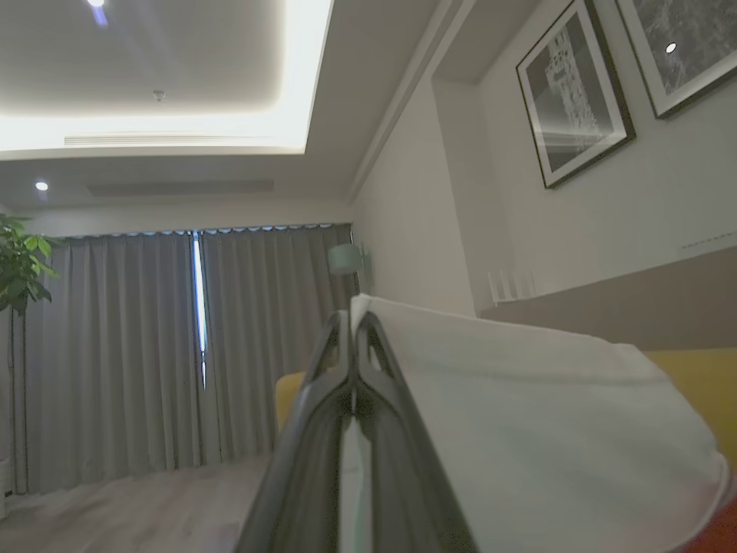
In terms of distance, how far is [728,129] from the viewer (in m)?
1.007

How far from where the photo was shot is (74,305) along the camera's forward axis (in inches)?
114.49

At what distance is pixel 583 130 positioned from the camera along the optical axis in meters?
1.426

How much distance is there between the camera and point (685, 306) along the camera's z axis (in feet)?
2.957

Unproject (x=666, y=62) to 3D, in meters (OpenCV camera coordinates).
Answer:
(0.878, -0.631, 1.123)

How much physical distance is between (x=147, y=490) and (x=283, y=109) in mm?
2744

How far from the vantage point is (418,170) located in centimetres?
221.9

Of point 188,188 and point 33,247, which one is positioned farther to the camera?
point 188,188

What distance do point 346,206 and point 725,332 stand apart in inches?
124.60

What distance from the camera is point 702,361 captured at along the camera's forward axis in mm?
669

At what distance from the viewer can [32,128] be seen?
7.670 ft

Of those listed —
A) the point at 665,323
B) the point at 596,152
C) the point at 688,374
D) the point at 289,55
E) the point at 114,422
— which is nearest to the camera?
the point at 688,374

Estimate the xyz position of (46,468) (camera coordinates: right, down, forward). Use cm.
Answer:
(-244.5, 145.5, 257.6)

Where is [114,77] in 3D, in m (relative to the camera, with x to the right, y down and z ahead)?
(-1.466, -1.152, 2.093)

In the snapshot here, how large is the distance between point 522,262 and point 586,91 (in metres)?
0.744

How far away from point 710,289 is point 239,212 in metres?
3.267

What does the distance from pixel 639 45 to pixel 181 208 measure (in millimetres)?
3251

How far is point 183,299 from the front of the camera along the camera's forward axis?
3.146 metres

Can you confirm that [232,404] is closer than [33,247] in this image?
No

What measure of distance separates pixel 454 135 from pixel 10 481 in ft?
12.571

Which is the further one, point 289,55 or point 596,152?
point 289,55

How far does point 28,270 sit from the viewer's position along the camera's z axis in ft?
7.611

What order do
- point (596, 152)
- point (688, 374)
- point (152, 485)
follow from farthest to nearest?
point (152, 485), point (596, 152), point (688, 374)
